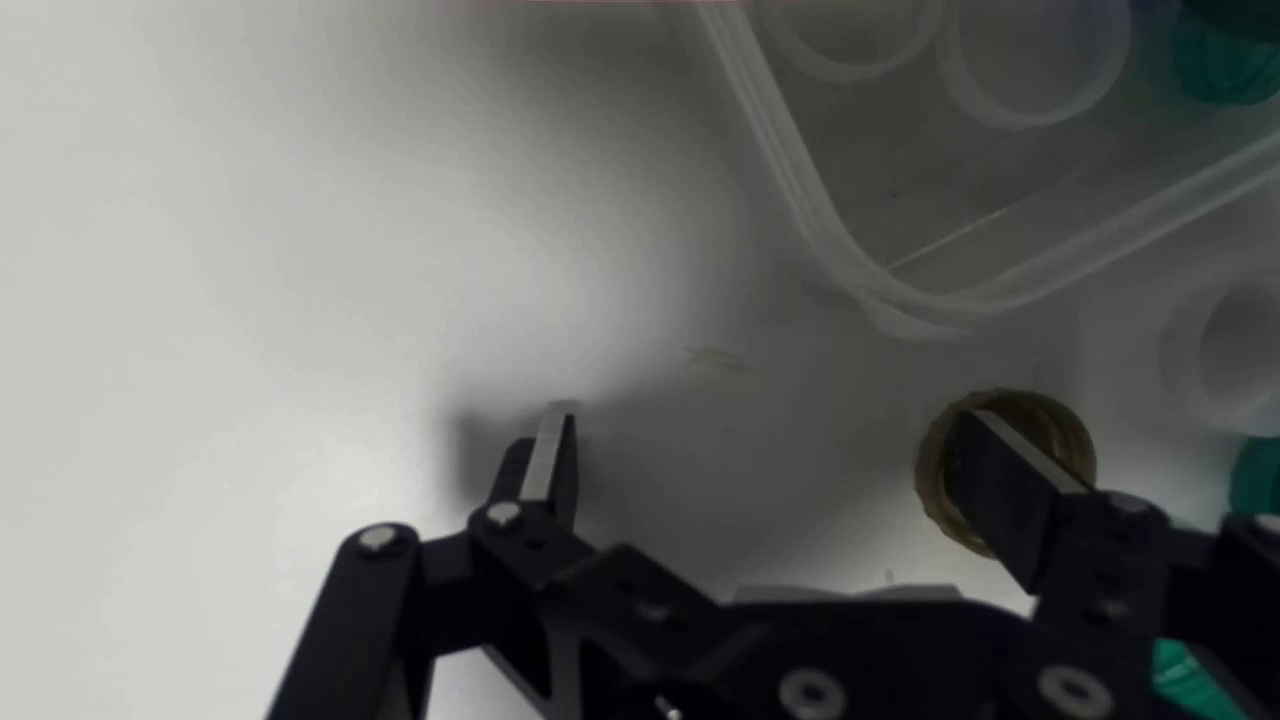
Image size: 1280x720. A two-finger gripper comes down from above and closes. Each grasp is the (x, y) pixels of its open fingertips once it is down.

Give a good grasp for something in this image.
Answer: [[747, 302], [886, 212]]

